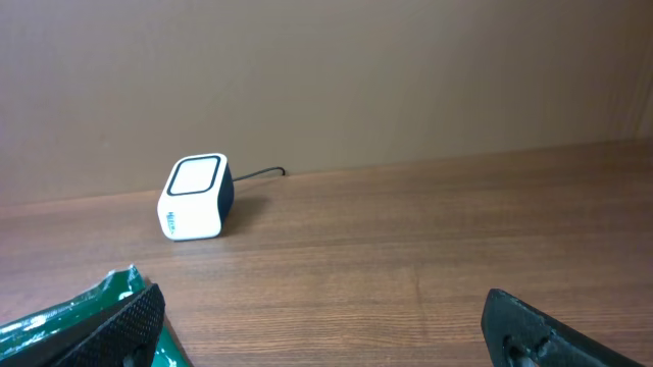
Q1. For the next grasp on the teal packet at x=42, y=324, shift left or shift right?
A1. Left.

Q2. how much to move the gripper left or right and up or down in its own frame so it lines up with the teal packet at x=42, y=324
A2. Left: 288 mm; down: 201 mm.

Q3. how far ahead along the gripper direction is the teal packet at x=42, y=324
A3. About 171 mm.

